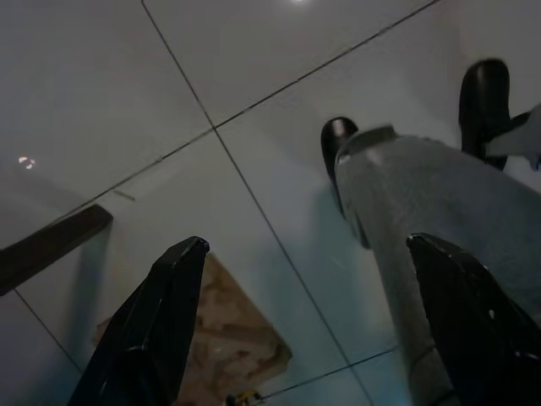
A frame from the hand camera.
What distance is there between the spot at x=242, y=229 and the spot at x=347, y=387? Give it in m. 0.450
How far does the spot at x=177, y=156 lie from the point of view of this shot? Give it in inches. 24.4
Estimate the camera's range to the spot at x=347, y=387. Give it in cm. 78.2
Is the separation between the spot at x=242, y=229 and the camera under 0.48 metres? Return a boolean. False
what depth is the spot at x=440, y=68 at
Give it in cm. 56.0
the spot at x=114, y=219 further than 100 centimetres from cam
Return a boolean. False
